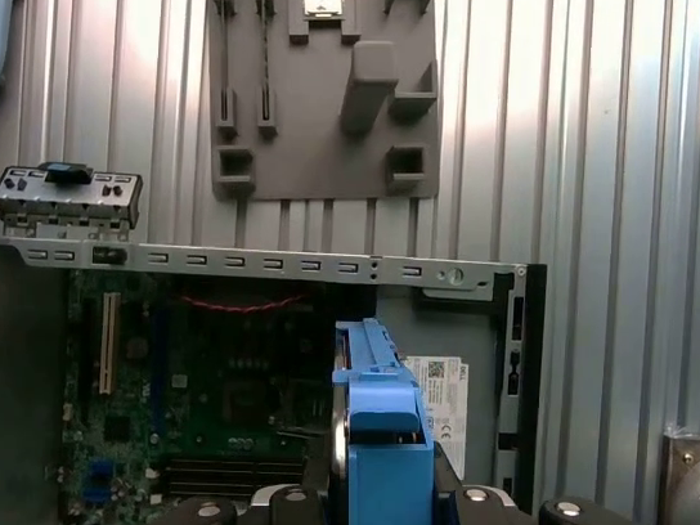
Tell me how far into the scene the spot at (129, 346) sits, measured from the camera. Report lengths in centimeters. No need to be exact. 44 cm
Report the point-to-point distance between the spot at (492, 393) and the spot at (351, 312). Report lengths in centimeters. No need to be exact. 16 cm
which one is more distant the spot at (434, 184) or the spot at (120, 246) the spot at (434, 184)
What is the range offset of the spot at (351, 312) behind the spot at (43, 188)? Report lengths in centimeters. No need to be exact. 12 cm
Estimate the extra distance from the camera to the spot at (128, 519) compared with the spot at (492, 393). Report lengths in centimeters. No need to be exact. 12 cm
